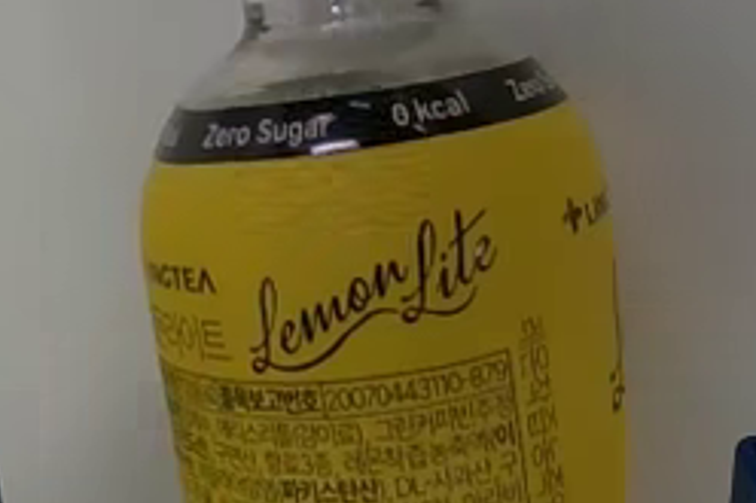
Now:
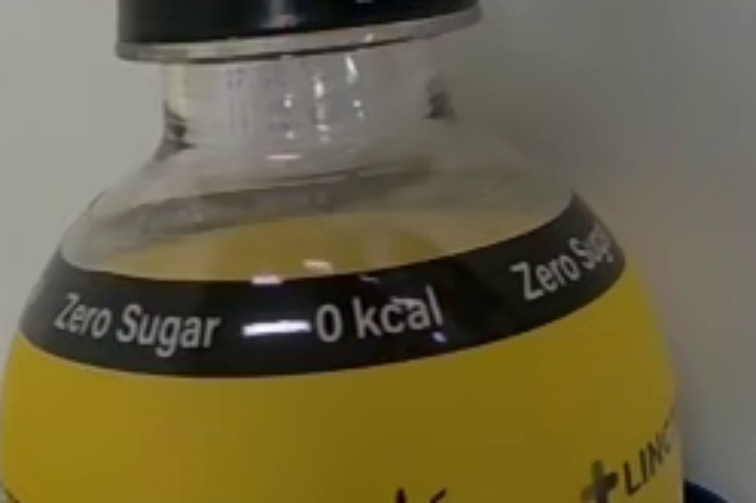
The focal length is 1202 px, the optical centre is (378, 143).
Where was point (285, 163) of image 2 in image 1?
[334, 32]
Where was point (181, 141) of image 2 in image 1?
[260, 26]
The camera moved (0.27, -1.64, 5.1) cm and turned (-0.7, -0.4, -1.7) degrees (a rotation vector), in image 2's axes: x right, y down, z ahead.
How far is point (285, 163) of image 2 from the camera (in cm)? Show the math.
Match in image 1: (334, 32)
Lens distortion: small
Corrected for the turn = (334, 32) rotated by (0.7, 0.4, 1.7) degrees = (346, 16)
Disparity in y = 16 − 163 = -147 px
Pixels from centre = 16 − 143 = -127 px
Depth = (focal length × move down − pixels from centre × move ahead) / disparity = (1202 × (-1.64) − (-127) × 5.1) / (-147) = (-1971.28 − (-647.7)) / (-147) = -1323.58 / (-147) = 9.0 cm
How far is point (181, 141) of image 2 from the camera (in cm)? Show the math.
Match in image 1: (260, 26)
Lens distortion: small
Corrected for the turn = (260, 26) rotated by (0.7, 0.4, 1.7) degrees = (272, 8)
Disparity in y = 8 − 141 = -133 px
Pixels from centre = 8 − 143 = -135 px
Depth = (focal length × move down − pixels from centre × move ahead) / disparity = (1202 × (-1.64) − (-135) × 5.1) / (-133) = (-1971.28 − (-688.5)) / (-133) = -1282.78 / (-133) = 9.6 cm
